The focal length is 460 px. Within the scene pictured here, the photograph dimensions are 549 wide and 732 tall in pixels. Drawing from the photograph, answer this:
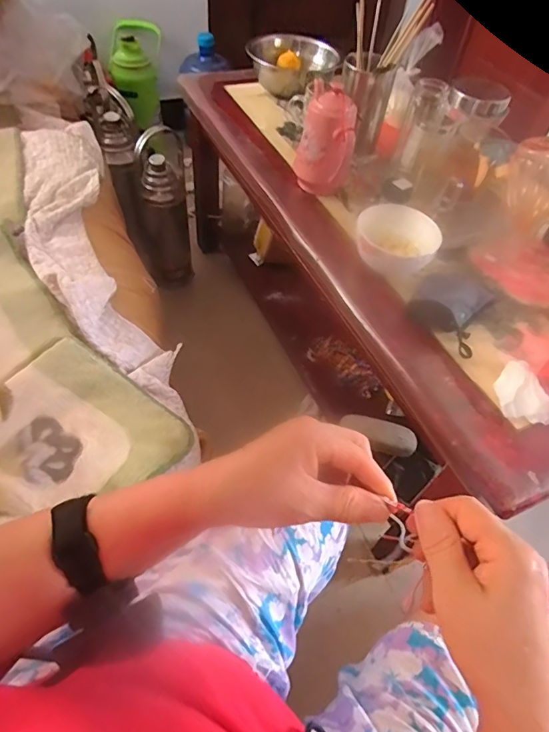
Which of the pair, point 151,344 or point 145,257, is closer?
point 151,344

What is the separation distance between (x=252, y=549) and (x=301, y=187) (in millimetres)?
665

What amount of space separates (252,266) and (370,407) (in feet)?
1.659

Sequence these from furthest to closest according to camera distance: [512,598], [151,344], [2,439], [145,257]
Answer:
[145,257]
[151,344]
[2,439]
[512,598]

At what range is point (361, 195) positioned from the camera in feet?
2.795

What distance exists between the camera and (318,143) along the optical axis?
793mm

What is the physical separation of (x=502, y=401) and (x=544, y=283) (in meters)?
0.280

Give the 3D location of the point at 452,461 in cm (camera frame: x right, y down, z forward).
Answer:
(23.1, 12.3, 59.2)

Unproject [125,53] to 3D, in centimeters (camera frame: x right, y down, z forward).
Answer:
(-48.6, -102.0, 149.2)

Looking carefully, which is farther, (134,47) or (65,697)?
(134,47)

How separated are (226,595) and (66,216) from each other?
67.6 centimetres

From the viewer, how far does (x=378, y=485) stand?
301mm

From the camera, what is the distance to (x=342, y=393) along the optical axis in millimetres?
1063

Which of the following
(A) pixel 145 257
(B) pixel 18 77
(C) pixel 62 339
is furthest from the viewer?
(A) pixel 145 257

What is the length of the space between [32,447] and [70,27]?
3.531ft

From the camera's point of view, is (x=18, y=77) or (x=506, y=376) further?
(x=18, y=77)

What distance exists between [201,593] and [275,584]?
0.076 meters

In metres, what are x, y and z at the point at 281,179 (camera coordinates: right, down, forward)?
(0.014, -0.363, 0.888)

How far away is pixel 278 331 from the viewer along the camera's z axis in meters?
1.174

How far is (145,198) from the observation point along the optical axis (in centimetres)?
111.6

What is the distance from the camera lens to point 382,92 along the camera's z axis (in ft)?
2.808

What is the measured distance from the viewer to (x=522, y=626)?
0.230 metres

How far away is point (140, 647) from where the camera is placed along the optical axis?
0.291 metres
